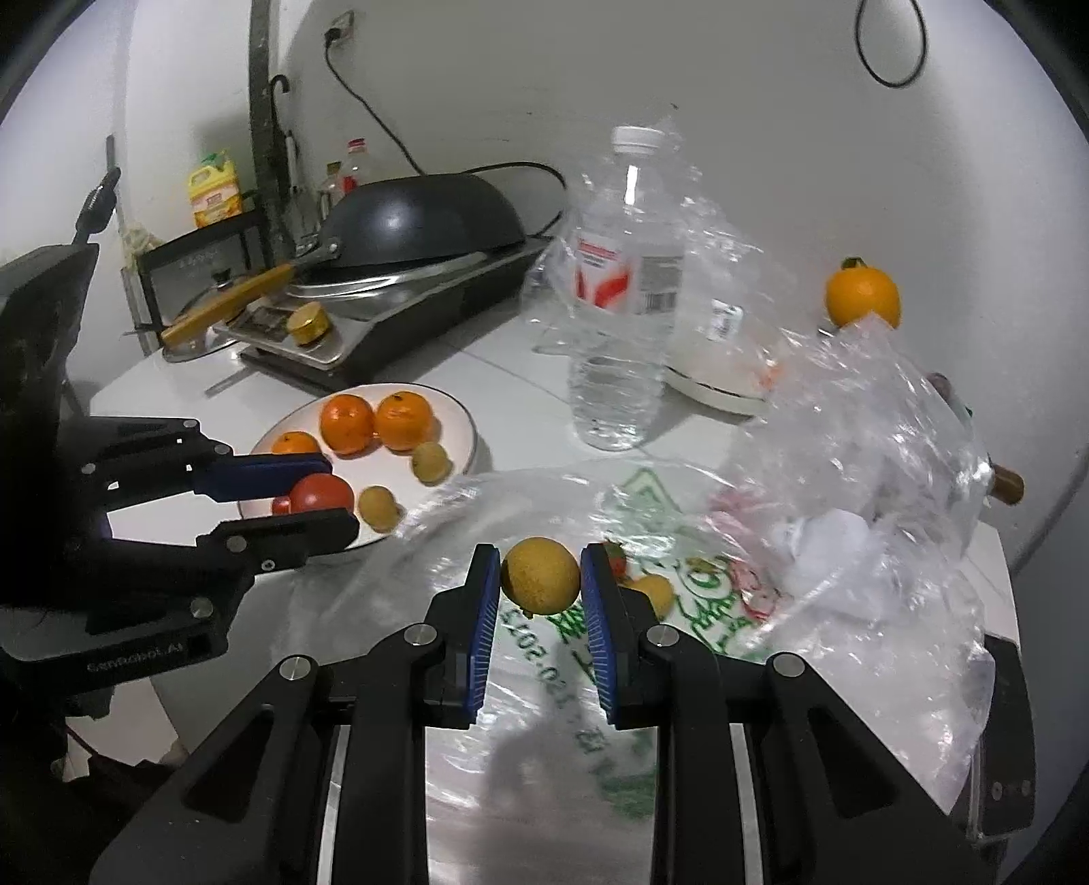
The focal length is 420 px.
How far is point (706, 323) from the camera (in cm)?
32.3
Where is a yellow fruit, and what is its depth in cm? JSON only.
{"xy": [540, 572], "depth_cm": 11.6}
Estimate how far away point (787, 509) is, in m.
0.187
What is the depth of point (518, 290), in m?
0.599
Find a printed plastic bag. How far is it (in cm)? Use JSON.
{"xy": [550, 675], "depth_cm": 18.1}
